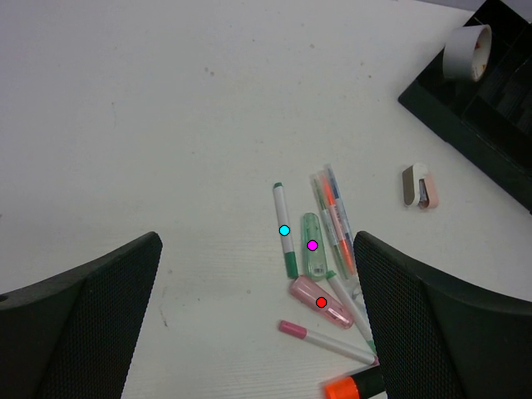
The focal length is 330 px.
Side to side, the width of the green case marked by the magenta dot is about 0.027 m.
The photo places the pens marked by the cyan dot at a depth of 0.406 m.
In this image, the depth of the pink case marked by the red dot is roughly 0.379 m.
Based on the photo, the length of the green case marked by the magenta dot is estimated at 0.085 m.
